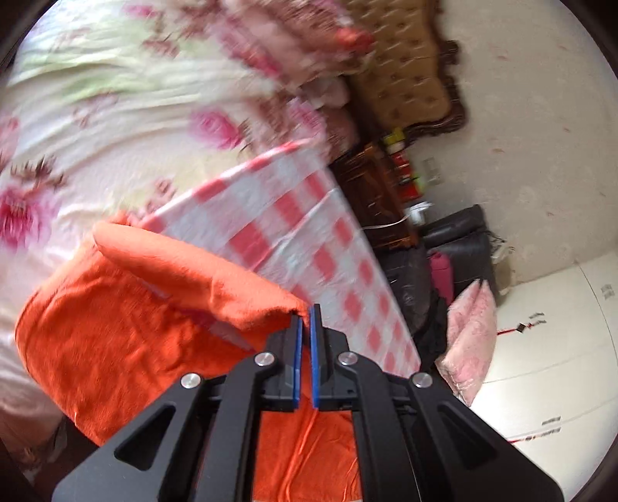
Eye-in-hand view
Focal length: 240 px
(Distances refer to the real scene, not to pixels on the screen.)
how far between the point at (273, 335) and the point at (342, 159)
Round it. 103 cm
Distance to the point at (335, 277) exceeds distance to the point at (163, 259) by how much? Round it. 31 cm
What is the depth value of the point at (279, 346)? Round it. 9 cm
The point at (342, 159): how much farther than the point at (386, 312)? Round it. 42 cm
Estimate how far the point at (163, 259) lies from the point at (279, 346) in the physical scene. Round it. 9 cm
